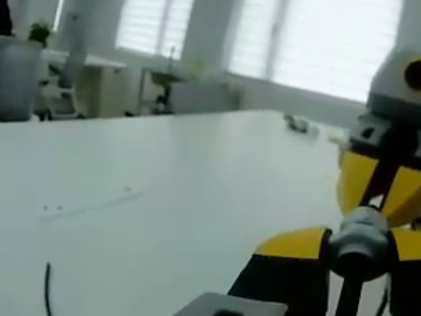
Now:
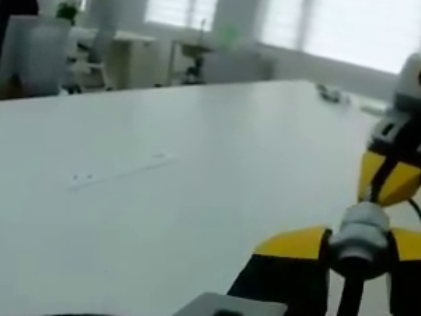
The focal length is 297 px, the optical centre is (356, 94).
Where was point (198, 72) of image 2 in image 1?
[167, 101]
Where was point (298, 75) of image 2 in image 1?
[266, 105]
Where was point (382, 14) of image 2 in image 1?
[349, 43]
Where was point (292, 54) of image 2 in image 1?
[260, 83]
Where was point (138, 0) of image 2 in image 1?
[109, 25]
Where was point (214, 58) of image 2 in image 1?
[182, 87]
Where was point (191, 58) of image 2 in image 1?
[161, 86]
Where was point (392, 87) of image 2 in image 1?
[360, 115]
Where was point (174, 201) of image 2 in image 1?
[145, 235]
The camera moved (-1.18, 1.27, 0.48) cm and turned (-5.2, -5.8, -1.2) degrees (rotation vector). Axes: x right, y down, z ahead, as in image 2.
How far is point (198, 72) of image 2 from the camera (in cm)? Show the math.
Match in image 1: (167, 101)
Lens distortion: too large to triangulate
Estimated depth ≈ 280.7 cm
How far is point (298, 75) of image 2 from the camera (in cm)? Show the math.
Match in image 1: (266, 105)
Lens distortion: small
Without the rotation = (266, 105) rotated by (5.2, 5.8, 1.2) degrees = (298, 77)
Disparity in y = 77 - 75 = 2 px, too small to triangulate
Estimated depth ≈ 272.7 cm
